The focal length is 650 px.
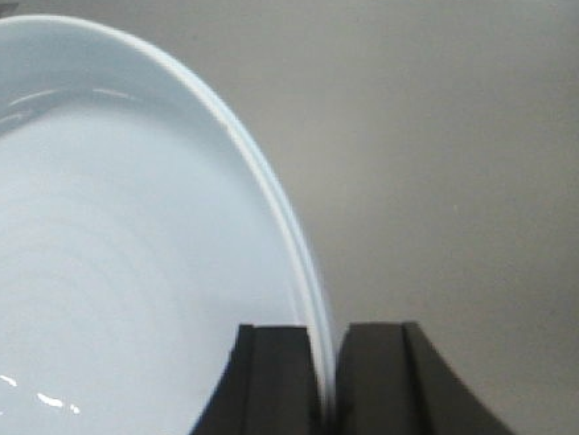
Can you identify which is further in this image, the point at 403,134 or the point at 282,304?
the point at 403,134

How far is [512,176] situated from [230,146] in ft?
4.535

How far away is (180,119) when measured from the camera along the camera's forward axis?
0.149m

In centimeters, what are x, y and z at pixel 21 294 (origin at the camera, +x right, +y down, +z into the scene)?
(-6.7, 1.9, 16.9)

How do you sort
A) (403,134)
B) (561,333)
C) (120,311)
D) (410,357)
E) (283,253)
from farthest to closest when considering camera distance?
(403,134), (561,333), (120,311), (283,253), (410,357)

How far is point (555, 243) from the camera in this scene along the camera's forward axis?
4.300 feet

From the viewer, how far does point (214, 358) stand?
14.8 cm

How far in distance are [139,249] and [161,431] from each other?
0.042m

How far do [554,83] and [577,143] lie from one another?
19.5 centimetres

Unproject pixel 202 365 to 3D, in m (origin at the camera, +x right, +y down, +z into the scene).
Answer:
(-0.019, 0.033, 0.150)

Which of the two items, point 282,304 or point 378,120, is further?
point 378,120

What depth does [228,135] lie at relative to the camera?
0.445 ft

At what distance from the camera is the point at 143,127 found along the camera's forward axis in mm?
156

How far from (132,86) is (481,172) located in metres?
1.371

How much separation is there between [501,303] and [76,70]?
3.935 feet

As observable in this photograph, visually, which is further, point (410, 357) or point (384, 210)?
point (384, 210)

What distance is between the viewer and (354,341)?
106 millimetres

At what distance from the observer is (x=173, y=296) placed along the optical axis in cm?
15.4

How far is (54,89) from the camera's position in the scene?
16.3 cm

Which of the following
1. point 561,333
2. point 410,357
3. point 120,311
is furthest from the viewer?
point 561,333

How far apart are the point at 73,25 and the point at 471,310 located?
1189 millimetres

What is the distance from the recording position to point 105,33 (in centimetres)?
14.5

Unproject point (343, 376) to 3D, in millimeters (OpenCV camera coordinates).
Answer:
(8, 25, 102)
